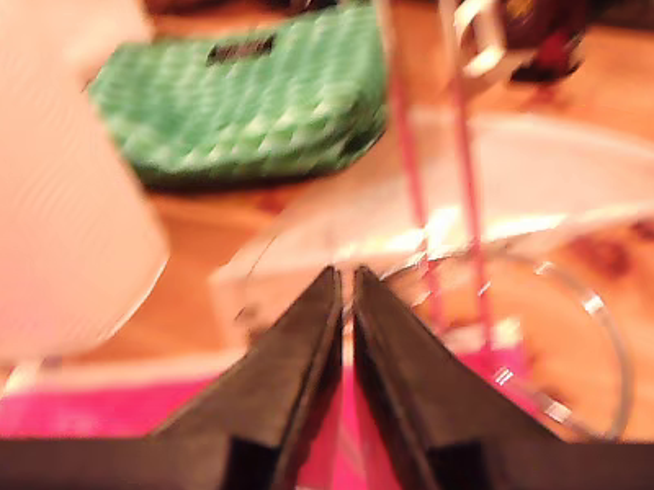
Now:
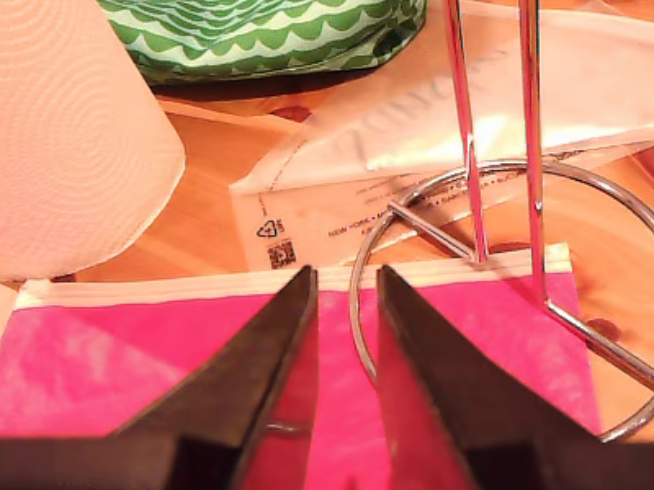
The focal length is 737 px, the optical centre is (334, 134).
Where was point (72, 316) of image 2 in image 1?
[62, 396]
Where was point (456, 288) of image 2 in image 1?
hidden
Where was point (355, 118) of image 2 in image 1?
[323, 213]
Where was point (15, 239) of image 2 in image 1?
[8, 328]
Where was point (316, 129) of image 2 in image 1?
[288, 224]
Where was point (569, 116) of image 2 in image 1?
[513, 210]
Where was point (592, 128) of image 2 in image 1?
[534, 220]
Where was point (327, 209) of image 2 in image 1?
hidden
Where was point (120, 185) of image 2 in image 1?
[108, 276]
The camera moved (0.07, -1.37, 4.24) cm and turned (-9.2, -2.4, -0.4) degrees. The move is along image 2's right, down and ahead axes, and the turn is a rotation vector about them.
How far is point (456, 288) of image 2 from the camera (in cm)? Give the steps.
Same point in image 1: hidden, so can't triangulate
Depth ≈ 31.1 cm
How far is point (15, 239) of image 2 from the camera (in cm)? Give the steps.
Same point in image 1: (8, 328)
Lens distortion: small
Corrected for the turn = (8, 328) rotated by (9.2, 2.4, 0.4) degrees = (52, 201)
Parallax in y = 201 − 239 = -38 px
Pixels from centre = 201 − 134 = 67 px
Depth = (focal length × move down − pixels from centre × move ahead) / parallax = (737 × (-1.37) − 67 × 4.24) / (-38) = (-1009.69 − 284.08) / (-38) = -1293.77 / (-38) = 34.0 cm
